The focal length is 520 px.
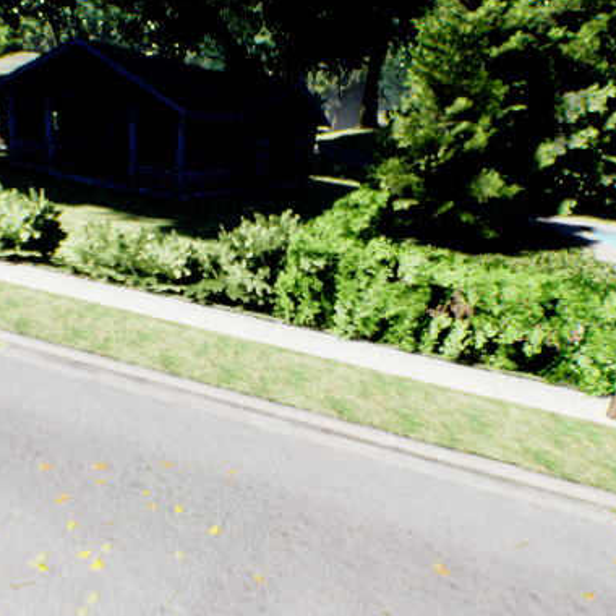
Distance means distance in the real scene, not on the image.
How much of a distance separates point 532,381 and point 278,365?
452cm

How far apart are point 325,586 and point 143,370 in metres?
4.17

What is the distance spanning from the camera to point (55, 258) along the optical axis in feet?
39.6

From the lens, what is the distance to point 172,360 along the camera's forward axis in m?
7.84

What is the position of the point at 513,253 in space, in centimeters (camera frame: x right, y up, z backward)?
(781, 202, -2157)

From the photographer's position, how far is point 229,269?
407 inches

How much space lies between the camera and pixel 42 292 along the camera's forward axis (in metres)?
9.59

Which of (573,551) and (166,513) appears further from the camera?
(573,551)

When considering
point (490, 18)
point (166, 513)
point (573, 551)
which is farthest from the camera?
point (490, 18)

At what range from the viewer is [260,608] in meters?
4.12

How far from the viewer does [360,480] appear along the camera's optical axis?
606cm

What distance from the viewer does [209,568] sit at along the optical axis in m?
4.39

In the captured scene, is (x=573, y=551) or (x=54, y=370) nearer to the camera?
(x=573, y=551)

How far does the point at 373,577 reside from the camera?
470 centimetres

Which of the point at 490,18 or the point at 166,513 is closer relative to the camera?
the point at 166,513

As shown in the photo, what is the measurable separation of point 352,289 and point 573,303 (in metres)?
3.51

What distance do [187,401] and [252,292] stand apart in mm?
4095

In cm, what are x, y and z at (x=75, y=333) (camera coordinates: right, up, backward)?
(-386, -42, -816)

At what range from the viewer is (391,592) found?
4580 millimetres

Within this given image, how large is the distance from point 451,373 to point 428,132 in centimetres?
1176

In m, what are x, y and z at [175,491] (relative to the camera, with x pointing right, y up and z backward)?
(-1.40, -1.95, -5.23)

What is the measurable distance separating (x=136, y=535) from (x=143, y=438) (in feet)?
5.23

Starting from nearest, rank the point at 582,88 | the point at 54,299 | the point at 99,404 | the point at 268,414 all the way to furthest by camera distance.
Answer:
the point at 99,404
the point at 268,414
the point at 54,299
the point at 582,88
